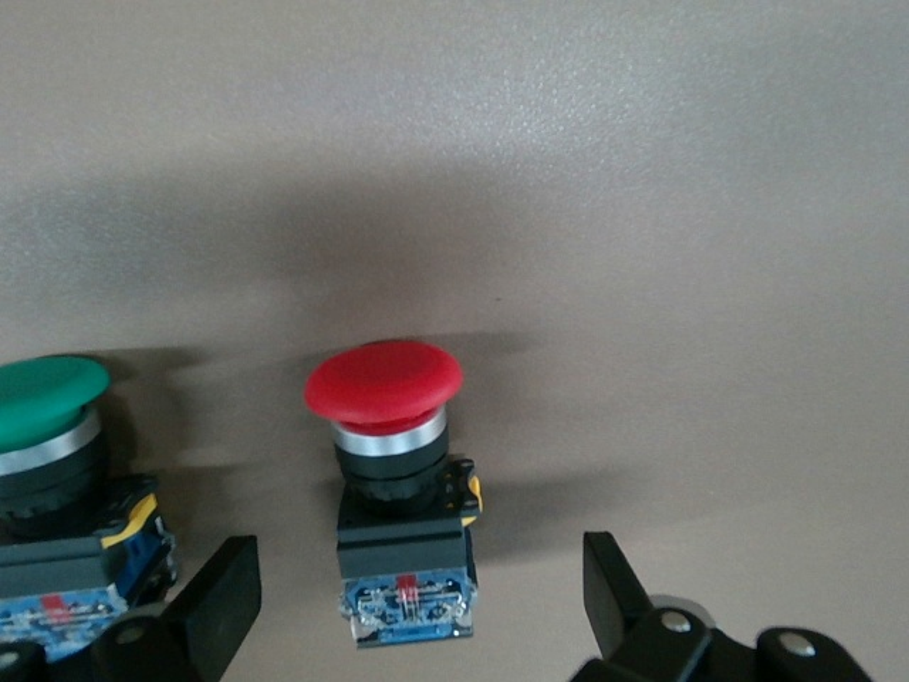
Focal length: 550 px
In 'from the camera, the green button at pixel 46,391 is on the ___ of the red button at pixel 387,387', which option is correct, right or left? Left.
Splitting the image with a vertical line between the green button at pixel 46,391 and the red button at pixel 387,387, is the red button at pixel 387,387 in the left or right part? Right.
